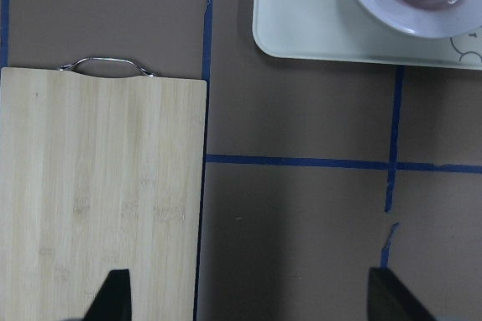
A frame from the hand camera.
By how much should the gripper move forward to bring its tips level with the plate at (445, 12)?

I'd say 31.1 cm.

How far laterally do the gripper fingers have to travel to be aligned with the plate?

Around 25.0 cm to the right.

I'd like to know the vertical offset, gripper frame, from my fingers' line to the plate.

Looks like 17.0 cm up.

